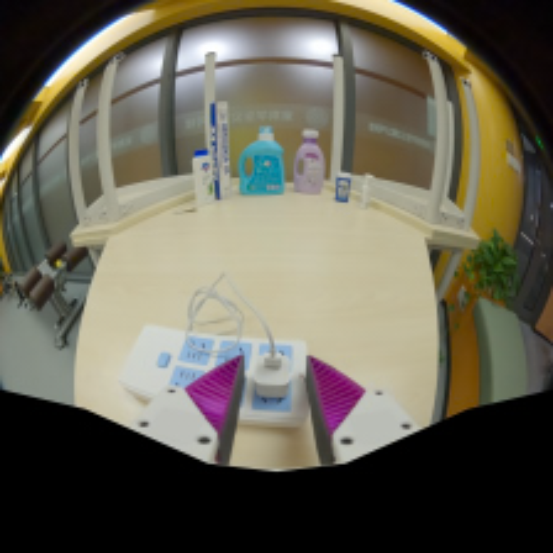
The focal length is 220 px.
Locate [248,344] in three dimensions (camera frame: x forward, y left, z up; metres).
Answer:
(0.224, 0.031, -0.074)

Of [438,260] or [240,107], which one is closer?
[240,107]

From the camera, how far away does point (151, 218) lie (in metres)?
0.64

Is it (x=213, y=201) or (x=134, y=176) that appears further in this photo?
(x=134, y=176)

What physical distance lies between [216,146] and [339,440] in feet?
2.69

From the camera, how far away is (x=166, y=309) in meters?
0.30

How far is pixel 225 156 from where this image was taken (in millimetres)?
691

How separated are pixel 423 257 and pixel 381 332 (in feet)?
1.00

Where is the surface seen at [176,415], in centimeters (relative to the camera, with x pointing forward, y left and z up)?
(7.3, 4.5, -6.3)

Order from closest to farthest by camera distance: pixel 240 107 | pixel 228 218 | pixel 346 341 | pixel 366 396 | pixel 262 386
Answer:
pixel 366 396 → pixel 262 386 → pixel 346 341 → pixel 228 218 → pixel 240 107

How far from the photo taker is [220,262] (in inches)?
16.08

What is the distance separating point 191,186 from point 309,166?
0.50m

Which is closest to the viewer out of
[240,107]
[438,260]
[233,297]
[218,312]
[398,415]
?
[398,415]

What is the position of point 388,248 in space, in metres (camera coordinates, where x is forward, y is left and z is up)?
(0.474, -0.273, 0.068)

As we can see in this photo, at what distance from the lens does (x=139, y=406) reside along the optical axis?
0.17 meters

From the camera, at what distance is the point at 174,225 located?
57.4 centimetres

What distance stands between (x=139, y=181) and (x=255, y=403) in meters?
1.44

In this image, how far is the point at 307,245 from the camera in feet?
1.54

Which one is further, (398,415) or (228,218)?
(228,218)

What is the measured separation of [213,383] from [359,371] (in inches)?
7.13

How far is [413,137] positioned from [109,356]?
5.172 feet

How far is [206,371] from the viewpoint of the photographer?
19.2cm

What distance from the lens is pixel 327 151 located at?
1.02m
